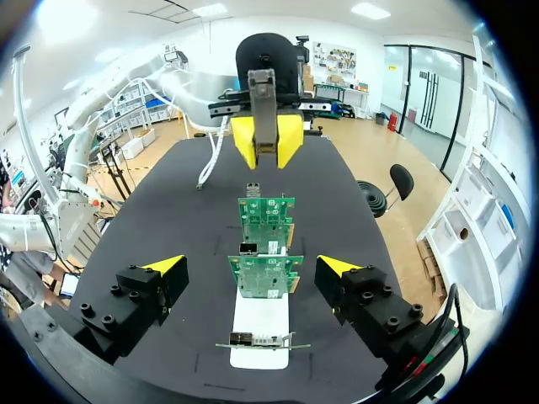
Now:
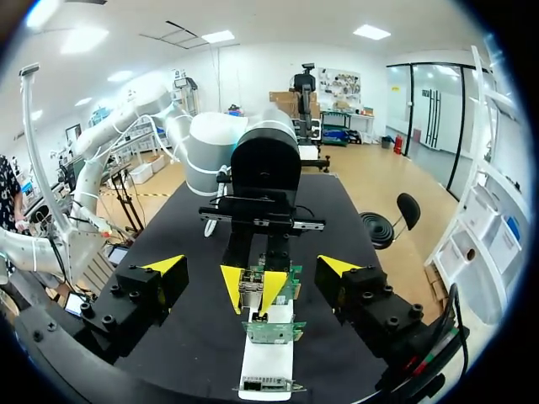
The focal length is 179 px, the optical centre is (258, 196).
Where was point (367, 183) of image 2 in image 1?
[360, 155]
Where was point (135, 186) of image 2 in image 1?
[126, 161]
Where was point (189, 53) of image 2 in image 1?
[179, 27]
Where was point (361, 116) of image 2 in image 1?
[356, 91]
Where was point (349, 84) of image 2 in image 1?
[344, 59]
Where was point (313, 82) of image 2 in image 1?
[307, 54]
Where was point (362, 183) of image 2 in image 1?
[355, 155]
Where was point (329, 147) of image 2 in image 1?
[322, 119]
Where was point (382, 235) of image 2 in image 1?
[375, 204]
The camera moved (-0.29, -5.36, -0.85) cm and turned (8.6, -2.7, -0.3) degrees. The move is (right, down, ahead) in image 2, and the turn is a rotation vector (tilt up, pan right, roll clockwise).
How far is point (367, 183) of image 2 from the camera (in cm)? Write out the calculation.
In image 1: (360, 155)
Lens distortion: too large to triangulate
Estimated depth ≈ 207.8 cm
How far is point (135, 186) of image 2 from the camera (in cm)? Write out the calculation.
In image 1: (126, 161)
Lens distortion: too large to triangulate
Estimated depth ≈ 257.9 cm
